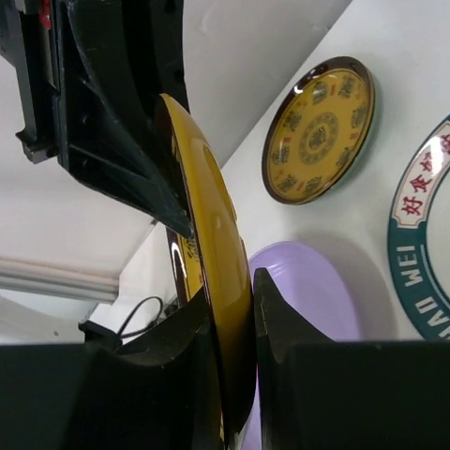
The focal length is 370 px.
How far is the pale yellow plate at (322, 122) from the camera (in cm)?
34.0
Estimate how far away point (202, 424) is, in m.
0.07
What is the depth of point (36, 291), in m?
0.73
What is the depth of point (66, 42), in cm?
15.2
